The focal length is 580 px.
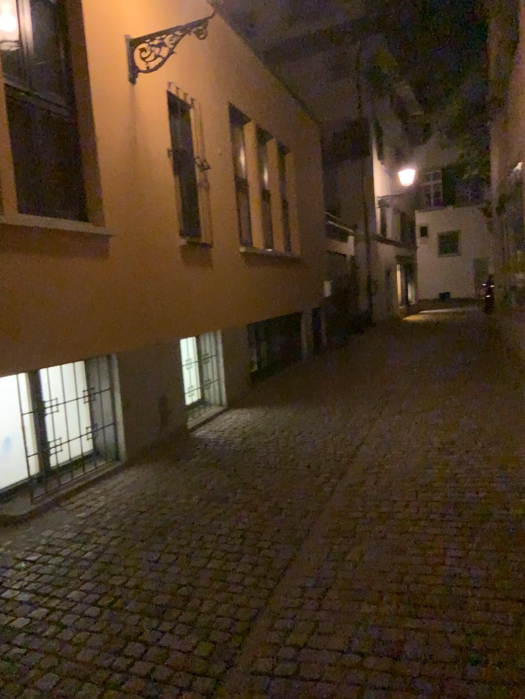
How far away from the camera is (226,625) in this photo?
8.96 ft

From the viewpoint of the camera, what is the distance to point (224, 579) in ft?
10.3

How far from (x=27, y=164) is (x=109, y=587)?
289 centimetres

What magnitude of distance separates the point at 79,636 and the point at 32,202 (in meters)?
2.90

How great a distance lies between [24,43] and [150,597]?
12.3 ft

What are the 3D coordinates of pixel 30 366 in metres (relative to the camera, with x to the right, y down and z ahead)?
(-1.68, 0.18, 4.25)

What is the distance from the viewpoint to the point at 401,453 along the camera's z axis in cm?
500

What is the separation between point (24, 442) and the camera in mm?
4391

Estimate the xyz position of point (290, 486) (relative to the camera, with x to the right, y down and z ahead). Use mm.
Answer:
(222, 1122, 4539)

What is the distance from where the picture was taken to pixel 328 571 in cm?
317

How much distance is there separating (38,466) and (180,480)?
1.11m

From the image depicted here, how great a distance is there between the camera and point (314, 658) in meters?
2.47

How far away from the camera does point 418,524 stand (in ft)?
11.8

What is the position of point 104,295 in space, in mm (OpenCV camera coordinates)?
(-1332, -398, 4945)

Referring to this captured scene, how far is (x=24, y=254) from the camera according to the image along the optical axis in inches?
163

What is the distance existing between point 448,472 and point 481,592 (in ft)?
5.57

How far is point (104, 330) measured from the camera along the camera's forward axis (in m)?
4.95

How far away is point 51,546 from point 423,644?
7.51ft
